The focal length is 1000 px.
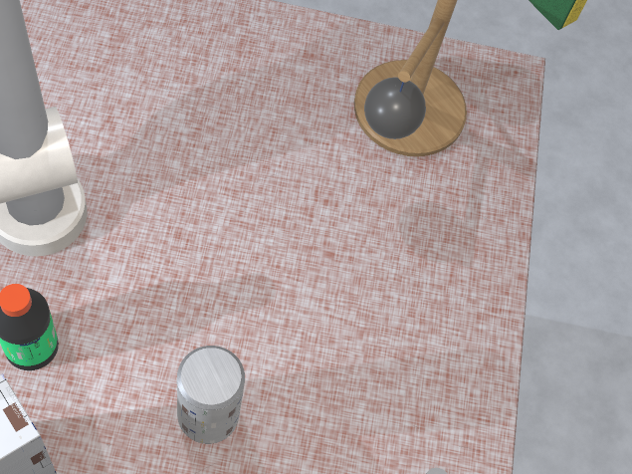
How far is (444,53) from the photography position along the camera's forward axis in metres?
1.34

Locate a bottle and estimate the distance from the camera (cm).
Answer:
[24, 328], 98.4 cm

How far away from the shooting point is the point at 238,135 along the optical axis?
1238mm

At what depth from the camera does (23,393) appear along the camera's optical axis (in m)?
1.05

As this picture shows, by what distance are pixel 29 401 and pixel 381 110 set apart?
48.5cm

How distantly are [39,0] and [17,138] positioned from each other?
1.285 ft

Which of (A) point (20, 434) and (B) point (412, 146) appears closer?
(A) point (20, 434)

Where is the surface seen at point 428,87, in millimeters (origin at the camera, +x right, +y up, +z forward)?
(145, 193, 1291)

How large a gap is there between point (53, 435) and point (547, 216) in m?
1.33

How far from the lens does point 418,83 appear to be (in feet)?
4.00

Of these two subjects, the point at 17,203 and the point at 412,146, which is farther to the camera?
the point at 412,146

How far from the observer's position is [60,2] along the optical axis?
1303 mm

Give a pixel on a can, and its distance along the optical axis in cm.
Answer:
(209, 393), 95.2 cm

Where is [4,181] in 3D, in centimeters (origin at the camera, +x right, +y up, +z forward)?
(-31.5, 5.6, 100.2)

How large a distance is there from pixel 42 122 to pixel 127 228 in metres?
0.20

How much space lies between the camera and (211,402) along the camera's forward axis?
3.109 feet

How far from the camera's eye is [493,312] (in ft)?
3.83

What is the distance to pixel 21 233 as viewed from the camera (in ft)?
3.62

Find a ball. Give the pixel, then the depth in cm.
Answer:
(394, 109), 105.5 cm
